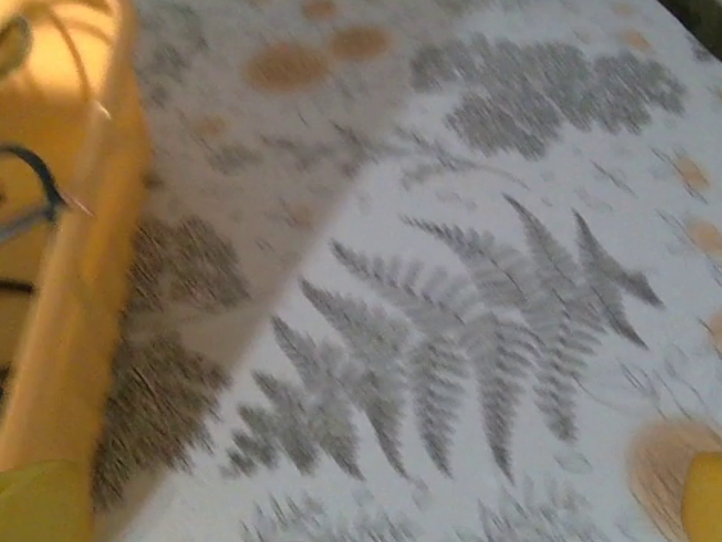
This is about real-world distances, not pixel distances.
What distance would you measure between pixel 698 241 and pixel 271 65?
0.668 feet

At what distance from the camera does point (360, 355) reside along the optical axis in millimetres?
196

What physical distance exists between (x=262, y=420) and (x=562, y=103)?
0.195 metres

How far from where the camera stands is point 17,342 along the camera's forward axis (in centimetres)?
19.4

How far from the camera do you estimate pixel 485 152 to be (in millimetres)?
253

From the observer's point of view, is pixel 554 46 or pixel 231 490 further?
pixel 554 46

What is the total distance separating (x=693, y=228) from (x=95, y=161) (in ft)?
0.696

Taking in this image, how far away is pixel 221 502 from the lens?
170 millimetres

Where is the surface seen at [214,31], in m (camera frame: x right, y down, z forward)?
(-0.074, -0.122, 0.303)

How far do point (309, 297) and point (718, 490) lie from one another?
145 mm

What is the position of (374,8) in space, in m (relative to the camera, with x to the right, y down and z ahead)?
(0.007, -0.141, 0.317)

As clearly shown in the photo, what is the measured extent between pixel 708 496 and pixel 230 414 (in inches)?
5.31

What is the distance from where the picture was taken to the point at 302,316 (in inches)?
8.08

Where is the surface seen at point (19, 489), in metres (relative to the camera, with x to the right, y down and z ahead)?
(-0.046, 0.029, 0.082)

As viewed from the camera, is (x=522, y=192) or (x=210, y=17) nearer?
(x=522, y=192)

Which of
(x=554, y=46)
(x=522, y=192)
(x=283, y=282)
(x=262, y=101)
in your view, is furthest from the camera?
(x=554, y=46)

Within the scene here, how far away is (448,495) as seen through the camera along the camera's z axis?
0.559 ft

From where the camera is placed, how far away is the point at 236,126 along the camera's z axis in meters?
0.261

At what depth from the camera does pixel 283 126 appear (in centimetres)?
26.1

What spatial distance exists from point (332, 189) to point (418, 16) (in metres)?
0.132

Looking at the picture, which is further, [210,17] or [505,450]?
[210,17]

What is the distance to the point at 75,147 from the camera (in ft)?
0.805

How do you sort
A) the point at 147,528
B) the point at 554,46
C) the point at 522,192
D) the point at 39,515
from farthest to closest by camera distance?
the point at 554,46 → the point at 522,192 → the point at 147,528 → the point at 39,515
